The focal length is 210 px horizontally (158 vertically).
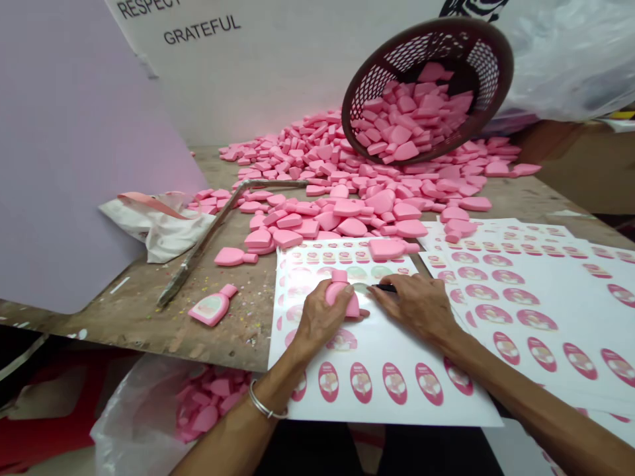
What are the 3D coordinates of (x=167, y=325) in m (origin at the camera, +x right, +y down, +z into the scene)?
(-0.266, 0.208, 0.337)

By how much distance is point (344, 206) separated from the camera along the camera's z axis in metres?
0.492

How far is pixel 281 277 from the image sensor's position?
39.1cm

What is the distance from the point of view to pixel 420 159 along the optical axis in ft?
2.038

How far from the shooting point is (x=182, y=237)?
0.480m

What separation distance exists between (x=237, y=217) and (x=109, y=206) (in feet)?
0.935

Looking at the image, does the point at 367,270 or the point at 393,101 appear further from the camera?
the point at 393,101

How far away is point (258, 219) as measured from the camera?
0.536 meters

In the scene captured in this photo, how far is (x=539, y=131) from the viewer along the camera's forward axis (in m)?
0.692

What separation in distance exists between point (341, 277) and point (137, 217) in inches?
17.25

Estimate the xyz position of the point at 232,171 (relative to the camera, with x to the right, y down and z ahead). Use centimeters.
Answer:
(-37.0, -38.1, 84.7)

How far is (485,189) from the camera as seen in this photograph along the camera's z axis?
26.03 inches

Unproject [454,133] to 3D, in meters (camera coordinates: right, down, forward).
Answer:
(0.407, -0.416, 0.666)

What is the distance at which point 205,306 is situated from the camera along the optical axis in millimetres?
339

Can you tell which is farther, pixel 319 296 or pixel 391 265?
pixel 391 265

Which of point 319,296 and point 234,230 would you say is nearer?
point 319,296

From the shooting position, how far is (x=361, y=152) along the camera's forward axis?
0.649 m

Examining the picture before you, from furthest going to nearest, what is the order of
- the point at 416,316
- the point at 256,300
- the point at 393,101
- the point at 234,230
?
the point at 393,101
the point at 234,230
the point at 256,300
the point at 416,316

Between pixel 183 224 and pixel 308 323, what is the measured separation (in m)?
0.463

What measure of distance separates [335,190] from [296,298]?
0.434 metres

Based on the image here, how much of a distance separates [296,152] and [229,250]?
60.1cm

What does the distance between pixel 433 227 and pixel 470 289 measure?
0.694 feet

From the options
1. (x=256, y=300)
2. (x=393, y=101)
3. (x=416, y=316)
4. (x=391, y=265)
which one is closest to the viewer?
(x=416, y=316)
